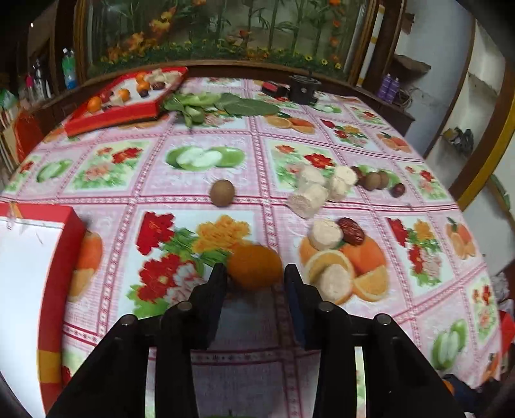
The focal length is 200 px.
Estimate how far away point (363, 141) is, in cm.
30.6
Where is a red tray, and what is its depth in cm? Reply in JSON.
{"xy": [144, 108], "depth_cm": 22.9}
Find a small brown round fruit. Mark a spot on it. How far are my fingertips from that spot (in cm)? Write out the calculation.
Where the fingertips would meet: at (254, 269), depth ≈ 13.1 cm
Small brown round fruit: at (222, 192), depth ≈ 15.3 cm
Forward = object depth - fingertip depth = 15.3 - 13.1 = 2.2 cm
Right of the fingertips ≈ -2.5 cm
Down from the fingertips ≈ -5.5 cm
Distance = √(forward² + right² + down²) = √(2.2² + (-2.5)² + (-5.5)²) = 6.4 cm
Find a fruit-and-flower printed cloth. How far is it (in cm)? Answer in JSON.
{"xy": [156, 238], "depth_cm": 13.6}
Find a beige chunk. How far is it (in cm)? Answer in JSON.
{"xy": [326, 234], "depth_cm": 14.6}
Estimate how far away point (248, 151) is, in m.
0.221
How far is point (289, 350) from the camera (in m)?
0.101
